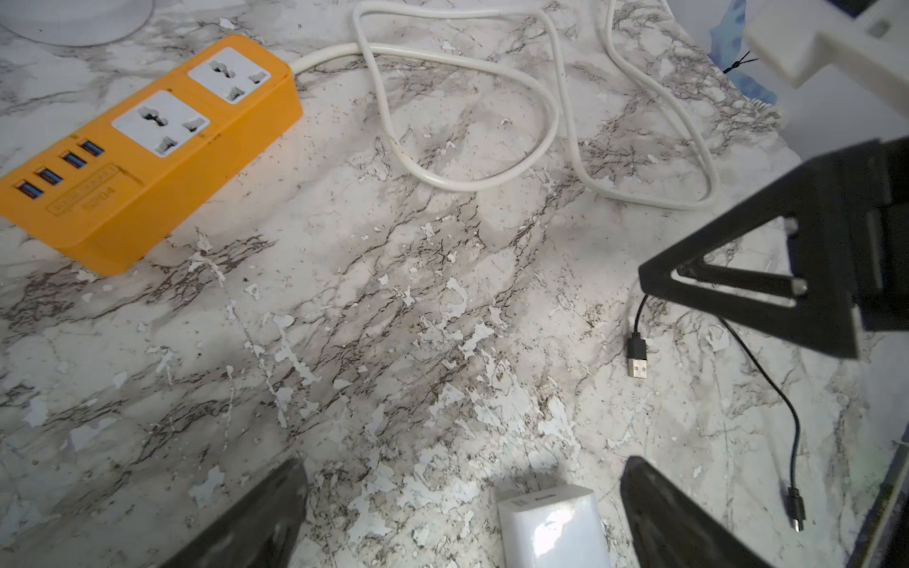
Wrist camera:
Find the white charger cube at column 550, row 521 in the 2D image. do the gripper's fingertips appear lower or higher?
The gripper's fingertips are higher in the 2D image.
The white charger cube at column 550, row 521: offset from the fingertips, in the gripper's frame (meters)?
Using the gripper's own axes, the move from the fingertips to the white charger cube at column 550, row 521 is 0.047 meters right, 0.084 meters down and 0.032 meters forward.
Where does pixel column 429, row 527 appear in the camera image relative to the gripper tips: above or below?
Pixel column 429, row 527 appears below the gripper tips in the camera image.
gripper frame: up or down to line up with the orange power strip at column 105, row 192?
In the gripper frame, pointing straight at the orange power strip at column 105, row 192 requires the gripper to move up.
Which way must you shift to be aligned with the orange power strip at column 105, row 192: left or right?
Hmm, left.
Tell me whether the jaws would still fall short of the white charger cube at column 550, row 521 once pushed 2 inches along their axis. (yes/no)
no
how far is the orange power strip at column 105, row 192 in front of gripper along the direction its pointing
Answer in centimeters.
10.1 centimeters.
